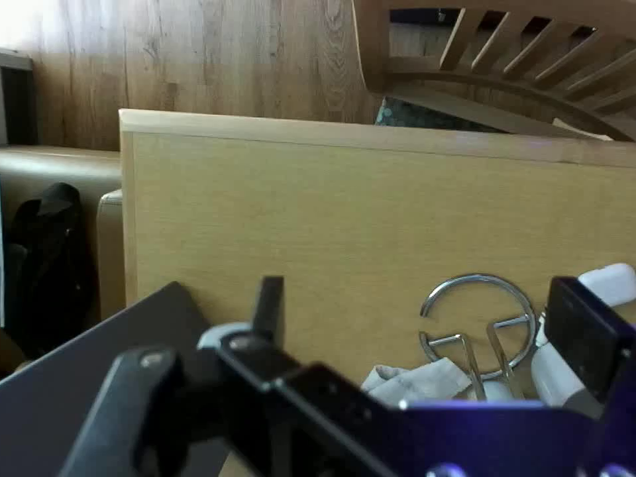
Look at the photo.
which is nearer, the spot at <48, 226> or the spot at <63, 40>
the spot at <48, 226>
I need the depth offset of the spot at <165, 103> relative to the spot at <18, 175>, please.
~10.7 inches
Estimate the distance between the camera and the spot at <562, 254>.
~21.6 inches
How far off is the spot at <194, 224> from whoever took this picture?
~24.3 inches
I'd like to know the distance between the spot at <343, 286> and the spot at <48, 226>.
~33.6 inches
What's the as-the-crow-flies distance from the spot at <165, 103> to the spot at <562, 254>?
~48.5 inches
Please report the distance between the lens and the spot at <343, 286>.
~23.7 inches
